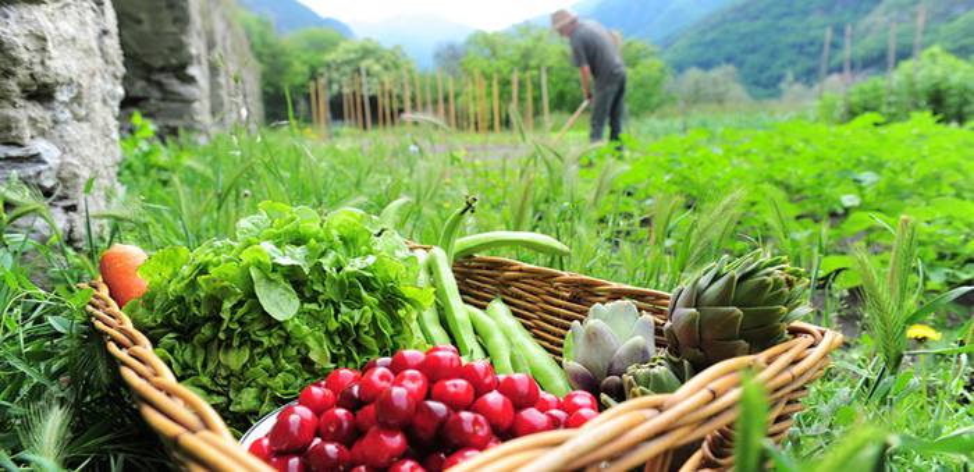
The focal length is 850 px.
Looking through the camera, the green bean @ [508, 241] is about 37.4 inches away.
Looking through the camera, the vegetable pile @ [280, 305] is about 27.8 inches away.
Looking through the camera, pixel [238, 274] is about 28.1 inches away.
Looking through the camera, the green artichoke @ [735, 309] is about 25.9 inches away.
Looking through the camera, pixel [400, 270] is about 30.3 inches away.
